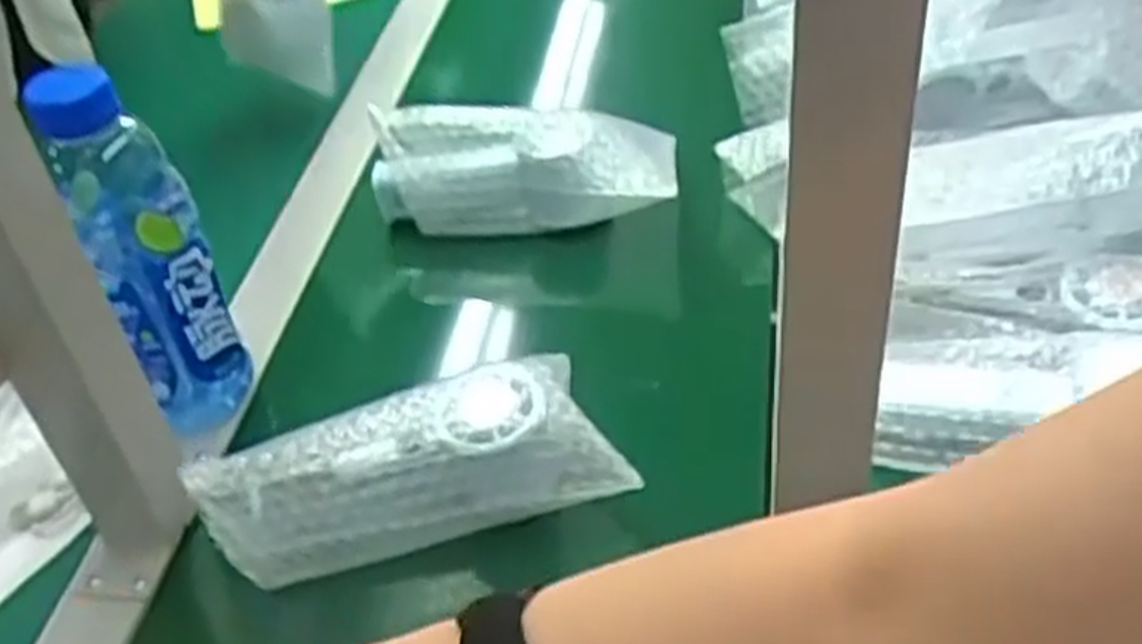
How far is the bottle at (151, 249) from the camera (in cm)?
60.6
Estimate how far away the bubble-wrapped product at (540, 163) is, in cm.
74.0
